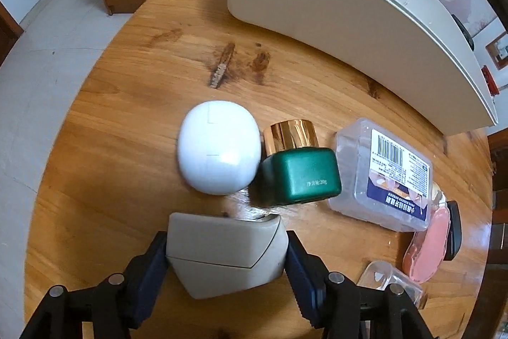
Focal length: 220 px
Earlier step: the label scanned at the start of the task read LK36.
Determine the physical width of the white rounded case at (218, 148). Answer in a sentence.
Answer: I'd estimate 4.4 centimeters.
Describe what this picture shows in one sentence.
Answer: A gripper's two dark jaws are on either side of a beige-grey angular case on a wooden table, with a white rounded case, a green jar with a gold lid, a clear plastic box and a few other items nearby.
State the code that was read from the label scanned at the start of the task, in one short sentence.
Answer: The scanned label read LK36.
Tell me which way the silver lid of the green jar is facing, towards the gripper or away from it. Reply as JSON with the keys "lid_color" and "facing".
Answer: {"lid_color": "gold, not silver", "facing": "away from the gripper"}
